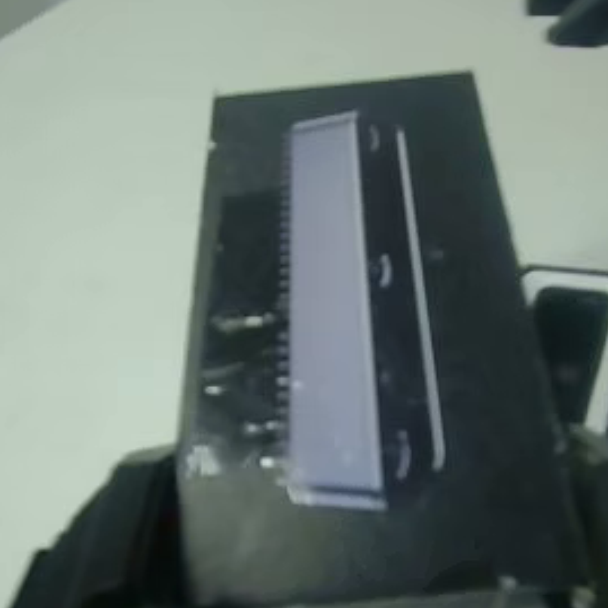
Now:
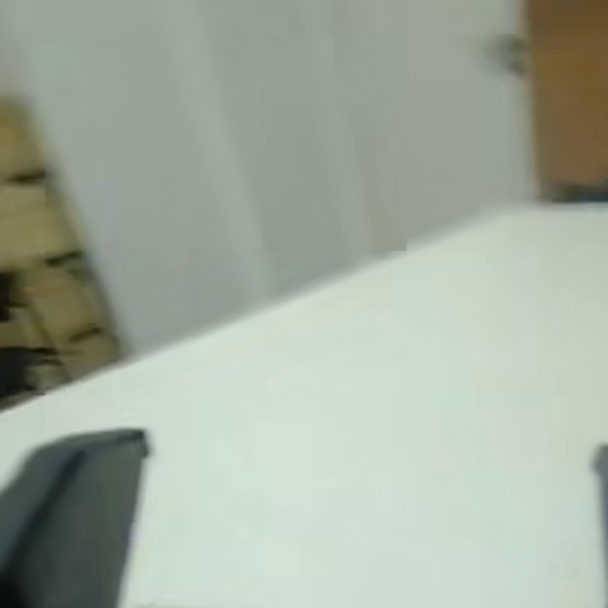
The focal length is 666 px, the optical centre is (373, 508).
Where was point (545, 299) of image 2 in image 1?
[381, 30]
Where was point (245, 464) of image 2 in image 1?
[117, 237]
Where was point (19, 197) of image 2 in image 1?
out of view
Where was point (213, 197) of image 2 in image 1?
out of view
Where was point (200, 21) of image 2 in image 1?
out of view
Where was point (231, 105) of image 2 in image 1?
out of view
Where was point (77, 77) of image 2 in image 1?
out of view
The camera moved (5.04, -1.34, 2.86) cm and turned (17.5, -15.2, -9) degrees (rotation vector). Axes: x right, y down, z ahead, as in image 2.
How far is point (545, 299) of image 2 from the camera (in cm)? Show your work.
In image 1: (381, 30)
Lens distortion: small
With the camera's turn undone = (381, 30) rotated by (-17.5, 15.2, 9) degrees = (602, 294)
Shift in x = 602 - 545 = 57 px
Pixels from centre = 602 - 373 = 229 px
Depth = (focal length × move right - pixels from centre × move ahead) / shift = (666 × 5.04 - 229 × 2.86) / 57 = (3356.64 - 654.94) / 57 = 2701.7 / 57 = 47.4 cm
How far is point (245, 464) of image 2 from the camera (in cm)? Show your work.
In image 1: (117, 237)
Lens distortion: small
With the camera's turn undone = (117, 237) rotated by (-17.5, 15.2, 9) degrees = (341, 444)
Shift in x = 341 - 245 = 96 px
Pixels from centre = 341 - 373 = -32 px
Depth = (focal length × move right - pixels from centre × move ahead) / shift = (666 × 5.04 - (-32) × 2.86) / 96 = (3356.64 - (-91.52)) / 96 = 3448.16 / 96 = 35.9 cm
